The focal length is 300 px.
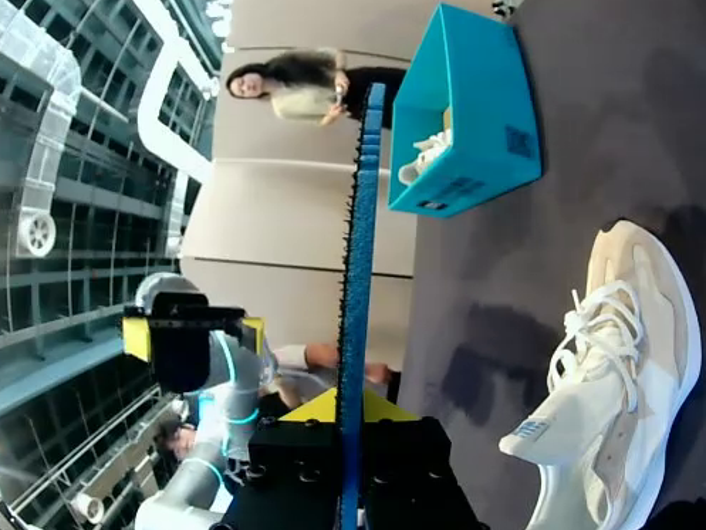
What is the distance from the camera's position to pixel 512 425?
33.1 centimetres

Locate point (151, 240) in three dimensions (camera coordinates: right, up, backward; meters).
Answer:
(-4.013, 0.533, -4.977)

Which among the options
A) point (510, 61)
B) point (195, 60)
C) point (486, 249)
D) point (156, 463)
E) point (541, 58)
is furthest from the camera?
point (156, 463)

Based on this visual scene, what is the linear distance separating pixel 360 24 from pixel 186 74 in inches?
176.76

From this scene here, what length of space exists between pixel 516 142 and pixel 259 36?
77.75 inches

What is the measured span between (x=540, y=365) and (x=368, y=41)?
2.032 meters

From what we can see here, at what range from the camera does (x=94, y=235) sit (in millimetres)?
3427

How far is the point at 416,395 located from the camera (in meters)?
0.746

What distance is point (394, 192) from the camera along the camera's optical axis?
0.682 m

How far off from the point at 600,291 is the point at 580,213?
0.154 meters

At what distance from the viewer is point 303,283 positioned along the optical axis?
1.628 metres

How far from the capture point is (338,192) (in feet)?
5.872

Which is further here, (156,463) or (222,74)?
(156,463)

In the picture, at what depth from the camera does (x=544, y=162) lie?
0.325m

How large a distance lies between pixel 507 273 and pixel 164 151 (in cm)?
525.7

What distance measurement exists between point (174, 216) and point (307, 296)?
4917 mm

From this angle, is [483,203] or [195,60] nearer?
[483,203]

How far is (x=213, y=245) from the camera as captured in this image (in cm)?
156.8

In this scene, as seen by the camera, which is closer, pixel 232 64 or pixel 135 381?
pixel 232 64

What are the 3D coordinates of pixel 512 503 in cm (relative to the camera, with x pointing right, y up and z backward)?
(22.0, -32.2, -26.6)

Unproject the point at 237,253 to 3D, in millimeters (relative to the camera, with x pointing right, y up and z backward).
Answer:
(-637, 68, -1572)

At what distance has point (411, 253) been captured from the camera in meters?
1.687

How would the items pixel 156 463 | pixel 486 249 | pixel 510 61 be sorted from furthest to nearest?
pixel 156 463
pixel 486 249
pixel 510 61
